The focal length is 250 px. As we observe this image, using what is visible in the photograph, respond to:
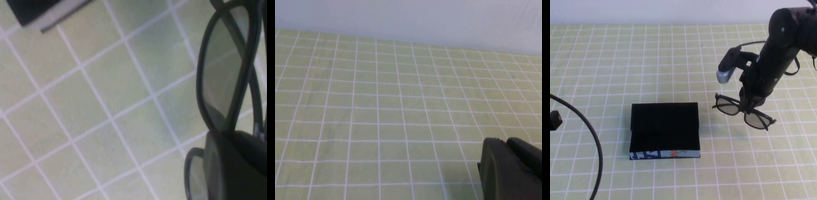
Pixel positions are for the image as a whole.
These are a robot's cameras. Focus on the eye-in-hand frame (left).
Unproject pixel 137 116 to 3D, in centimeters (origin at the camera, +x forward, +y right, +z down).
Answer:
(22.0, 0.4, 1.0)

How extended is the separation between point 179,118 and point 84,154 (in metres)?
0.091

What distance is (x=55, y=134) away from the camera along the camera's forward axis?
23.0 cm

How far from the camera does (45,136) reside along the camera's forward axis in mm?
231

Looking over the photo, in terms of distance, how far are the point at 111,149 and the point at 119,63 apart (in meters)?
0.078

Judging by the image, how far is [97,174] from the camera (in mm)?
236

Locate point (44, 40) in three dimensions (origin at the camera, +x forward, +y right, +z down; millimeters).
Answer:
(209, -72, -54)

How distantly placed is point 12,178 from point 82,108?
0.100 m

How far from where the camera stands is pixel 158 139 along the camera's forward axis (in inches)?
8.85

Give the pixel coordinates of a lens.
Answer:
[221, 71]

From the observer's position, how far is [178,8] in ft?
0.645

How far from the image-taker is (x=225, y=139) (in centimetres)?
10.5

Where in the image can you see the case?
[31,9]

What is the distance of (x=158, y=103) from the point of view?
217 mm

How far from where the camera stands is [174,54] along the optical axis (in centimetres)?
20.4

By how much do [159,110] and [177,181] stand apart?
7.0 centimetres
